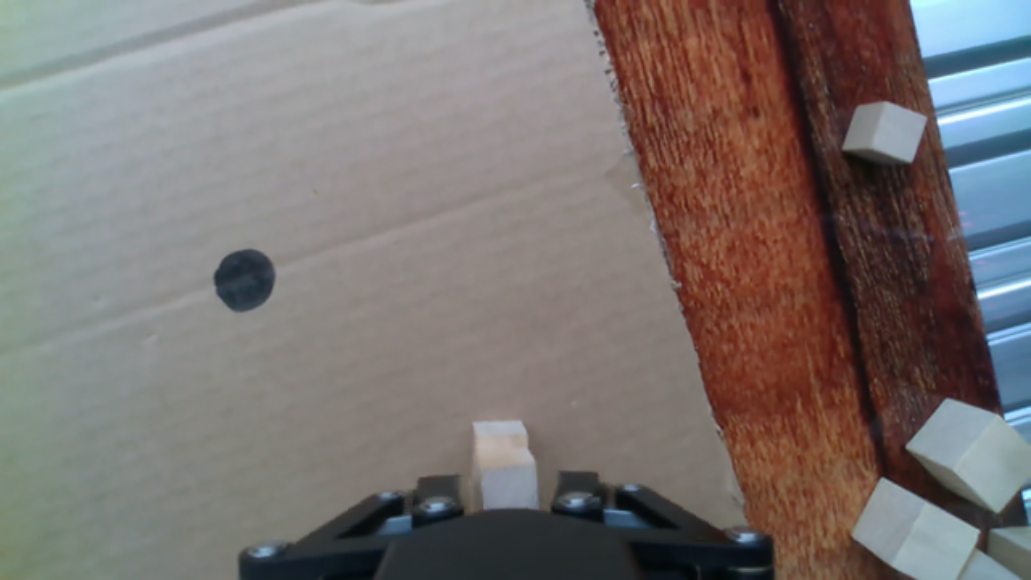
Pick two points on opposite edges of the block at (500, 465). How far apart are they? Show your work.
Actual span ≈ 2.3 cm
Edge pixels: (472, 465), (535, 465)
Apparent span = 535 - 472 = 63 px
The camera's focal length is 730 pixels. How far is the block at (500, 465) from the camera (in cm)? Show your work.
Depth = focal length × actual span / apparent span = 730 × 2.3 / 63 = 26.7 cm
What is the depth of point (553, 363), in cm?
29.1
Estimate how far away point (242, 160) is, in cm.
26.6
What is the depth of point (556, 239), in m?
0.29
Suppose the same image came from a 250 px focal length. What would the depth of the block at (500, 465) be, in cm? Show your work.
Depth = focal length × actual span / apparent span = 250 × 2.3 / 63 = 9.1 cm
